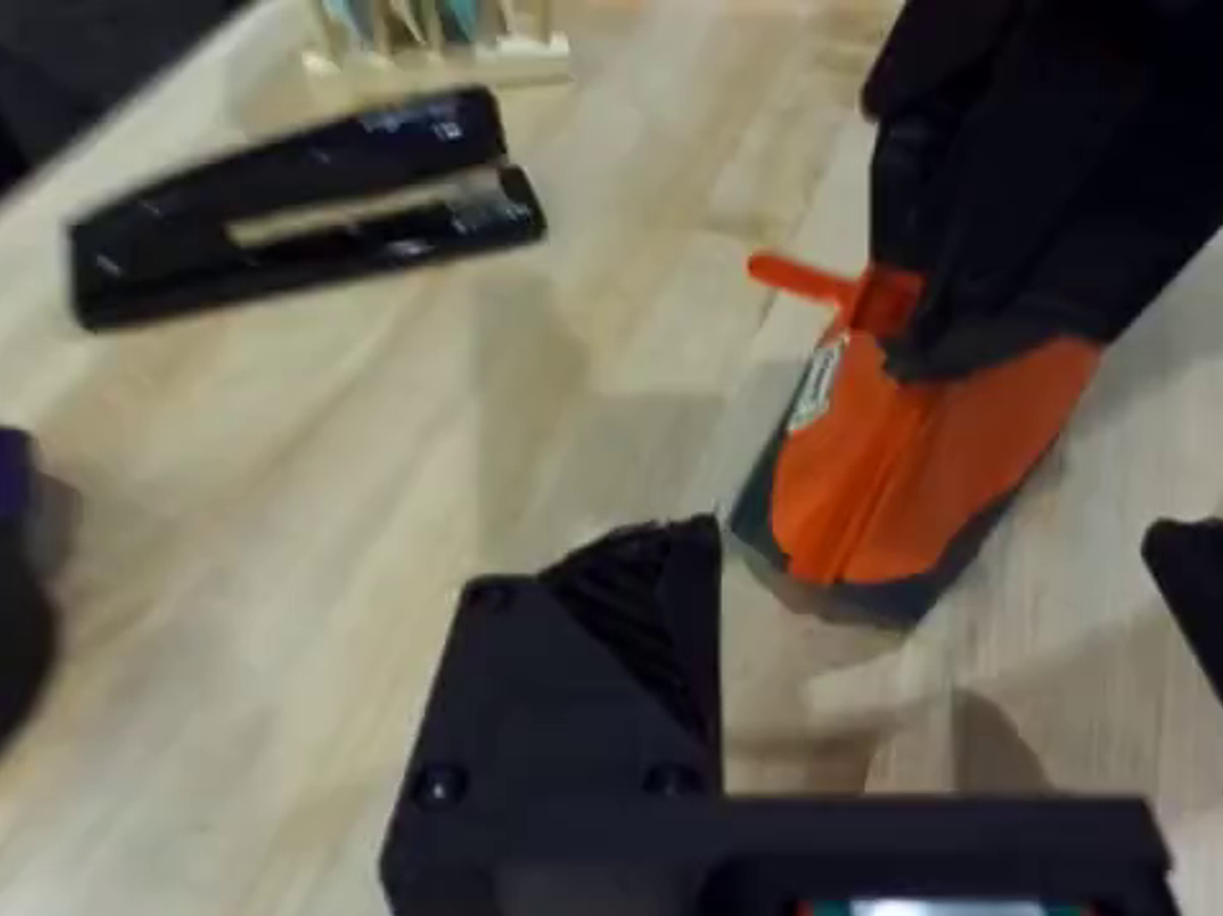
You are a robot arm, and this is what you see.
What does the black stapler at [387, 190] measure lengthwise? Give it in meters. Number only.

0.162

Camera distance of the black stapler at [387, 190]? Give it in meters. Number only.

0.367

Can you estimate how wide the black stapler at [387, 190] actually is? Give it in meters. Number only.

0.056

